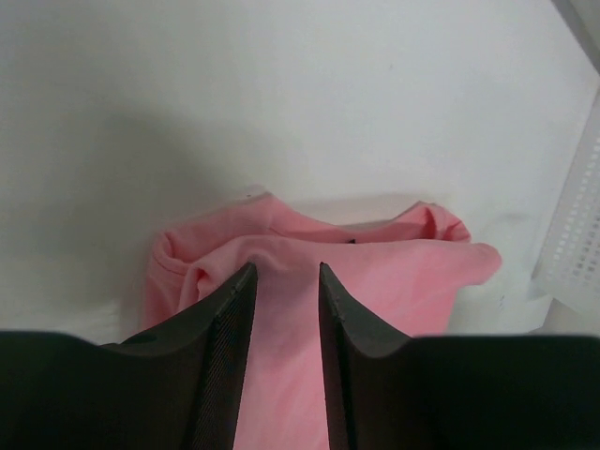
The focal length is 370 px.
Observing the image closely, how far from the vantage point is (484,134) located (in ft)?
0.947

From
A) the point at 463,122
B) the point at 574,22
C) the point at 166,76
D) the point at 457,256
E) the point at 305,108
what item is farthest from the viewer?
the point at 574,22

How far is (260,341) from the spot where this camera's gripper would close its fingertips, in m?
0.040

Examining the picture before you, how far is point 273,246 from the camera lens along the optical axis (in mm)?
155

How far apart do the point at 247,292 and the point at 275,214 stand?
0.163ft

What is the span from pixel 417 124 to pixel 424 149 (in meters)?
0.020

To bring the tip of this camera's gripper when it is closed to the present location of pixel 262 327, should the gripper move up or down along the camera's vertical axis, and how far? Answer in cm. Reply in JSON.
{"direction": "down", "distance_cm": 2.8}

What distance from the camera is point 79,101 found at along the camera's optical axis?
0.355ft

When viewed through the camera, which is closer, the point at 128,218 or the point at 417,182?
the point at 128,218

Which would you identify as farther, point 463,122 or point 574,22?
point 574,22

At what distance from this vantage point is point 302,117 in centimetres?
16.5

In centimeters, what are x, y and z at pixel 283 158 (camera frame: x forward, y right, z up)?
(16.5, -0.7, 3.1)

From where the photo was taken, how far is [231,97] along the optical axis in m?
0.140

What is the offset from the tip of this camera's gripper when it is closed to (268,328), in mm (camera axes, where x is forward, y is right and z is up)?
(17, -8, -29)

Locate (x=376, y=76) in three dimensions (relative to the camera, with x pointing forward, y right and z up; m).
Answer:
(0.188, 0.039, 0.078)

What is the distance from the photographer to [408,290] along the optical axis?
0.215 metres

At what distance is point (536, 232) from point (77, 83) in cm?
51.9

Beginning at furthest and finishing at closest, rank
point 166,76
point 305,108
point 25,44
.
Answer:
point 305,108 → point 166,76 → point 25,44

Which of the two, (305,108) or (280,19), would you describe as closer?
(280,19)

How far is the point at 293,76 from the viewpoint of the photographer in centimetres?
15.6

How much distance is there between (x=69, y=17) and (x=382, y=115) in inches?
5.82

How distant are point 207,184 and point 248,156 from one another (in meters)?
0.021

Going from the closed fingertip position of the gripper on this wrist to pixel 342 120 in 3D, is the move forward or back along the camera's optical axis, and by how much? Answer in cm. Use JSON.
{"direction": "forward", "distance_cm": 3.3}

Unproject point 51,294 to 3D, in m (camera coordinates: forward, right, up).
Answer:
(0.119, -0.081, -0.022)

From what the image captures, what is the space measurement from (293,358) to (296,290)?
0.129ft

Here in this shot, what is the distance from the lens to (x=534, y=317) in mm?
614

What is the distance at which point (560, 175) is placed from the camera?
18.24 inches
